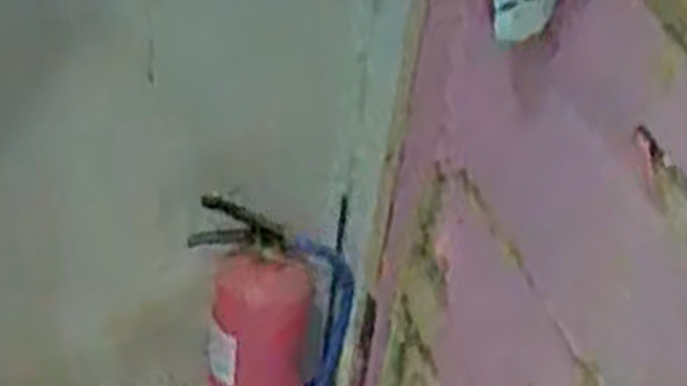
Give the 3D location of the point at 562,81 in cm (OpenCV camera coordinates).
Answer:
(18.5, -9.4, 108.8)

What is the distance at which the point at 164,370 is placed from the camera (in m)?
1.62

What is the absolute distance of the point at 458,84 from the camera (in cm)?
118.2

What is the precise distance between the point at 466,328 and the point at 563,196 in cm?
26.2

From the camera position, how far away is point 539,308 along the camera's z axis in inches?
44.57

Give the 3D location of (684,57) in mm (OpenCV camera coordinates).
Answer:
(233, -92, 880)

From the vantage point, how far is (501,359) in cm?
121.4

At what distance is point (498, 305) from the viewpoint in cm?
122.9

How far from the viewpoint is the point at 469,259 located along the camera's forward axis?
1.28 meters

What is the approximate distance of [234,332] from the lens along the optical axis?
5.240 feet

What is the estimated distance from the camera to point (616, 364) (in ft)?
3.41

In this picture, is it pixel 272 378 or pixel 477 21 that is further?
pixel 272 378

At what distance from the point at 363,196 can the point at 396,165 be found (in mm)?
153

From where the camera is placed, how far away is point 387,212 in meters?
1.44

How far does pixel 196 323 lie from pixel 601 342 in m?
0.67

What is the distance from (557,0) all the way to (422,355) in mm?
529

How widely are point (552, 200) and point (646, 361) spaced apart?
16.5 cm

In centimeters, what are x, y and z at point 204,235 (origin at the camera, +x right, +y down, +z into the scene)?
(-16.4, 5.1, 149.3)

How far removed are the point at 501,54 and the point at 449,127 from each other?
15.5 cm
